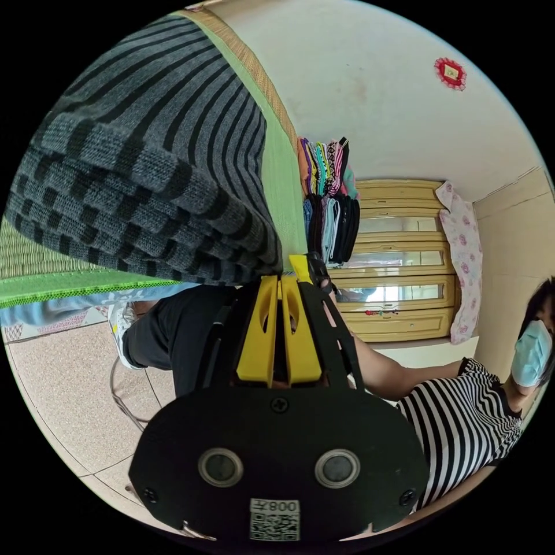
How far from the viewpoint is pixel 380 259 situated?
59.70 inches

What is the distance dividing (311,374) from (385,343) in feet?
6.680

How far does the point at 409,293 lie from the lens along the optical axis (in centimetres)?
141.1

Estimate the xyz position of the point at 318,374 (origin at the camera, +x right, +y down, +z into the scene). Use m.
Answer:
(0.016, 0.039, 0.062)

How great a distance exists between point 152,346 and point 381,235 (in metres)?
1.887

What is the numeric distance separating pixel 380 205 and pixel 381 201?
47 millimetres

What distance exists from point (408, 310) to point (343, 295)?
30.12 inches

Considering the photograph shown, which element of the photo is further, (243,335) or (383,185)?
(383,185)

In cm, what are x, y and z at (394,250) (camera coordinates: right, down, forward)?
(117.5, -34.3, 142.2)

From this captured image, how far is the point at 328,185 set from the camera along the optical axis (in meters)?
0.884

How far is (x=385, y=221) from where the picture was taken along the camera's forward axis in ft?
4.639

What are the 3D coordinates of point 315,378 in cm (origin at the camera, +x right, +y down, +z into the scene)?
(1.5, 4.0, 6.1)

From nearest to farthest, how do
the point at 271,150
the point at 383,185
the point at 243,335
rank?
the point at 243,335 → the point at 271,150 → the point at 383,185

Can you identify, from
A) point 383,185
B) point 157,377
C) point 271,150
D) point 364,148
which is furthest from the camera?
point 383,185

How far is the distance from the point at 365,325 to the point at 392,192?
4.862 feet

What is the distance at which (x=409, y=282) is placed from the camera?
1393 millimetres

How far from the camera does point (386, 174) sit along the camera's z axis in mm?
1251

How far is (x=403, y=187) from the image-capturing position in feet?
4.105

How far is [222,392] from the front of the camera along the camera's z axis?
0.049 meters

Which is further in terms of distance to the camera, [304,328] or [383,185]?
[383,185]

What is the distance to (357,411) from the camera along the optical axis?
0.141ft

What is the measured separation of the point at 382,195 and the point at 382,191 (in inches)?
1.63

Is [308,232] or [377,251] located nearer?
[308,232]
